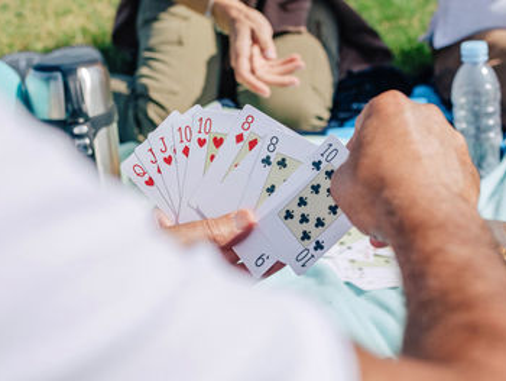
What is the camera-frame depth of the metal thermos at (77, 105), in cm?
220.9
